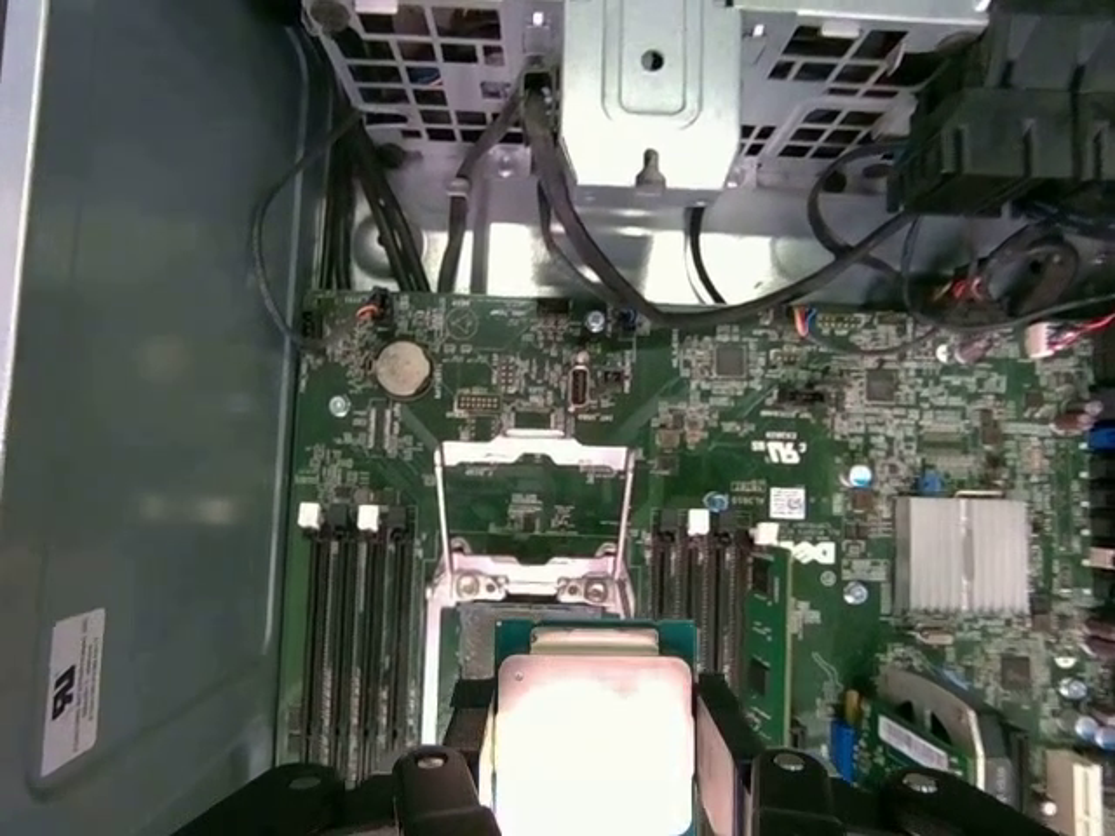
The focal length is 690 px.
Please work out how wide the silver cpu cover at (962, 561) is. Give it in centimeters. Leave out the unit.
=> 4.8
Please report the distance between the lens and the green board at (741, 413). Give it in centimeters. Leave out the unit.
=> 26.1
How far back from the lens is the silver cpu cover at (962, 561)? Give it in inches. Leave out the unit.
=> 9.8
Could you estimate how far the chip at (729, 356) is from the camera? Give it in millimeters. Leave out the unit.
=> 263
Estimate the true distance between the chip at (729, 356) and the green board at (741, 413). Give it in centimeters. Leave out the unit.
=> 2.2
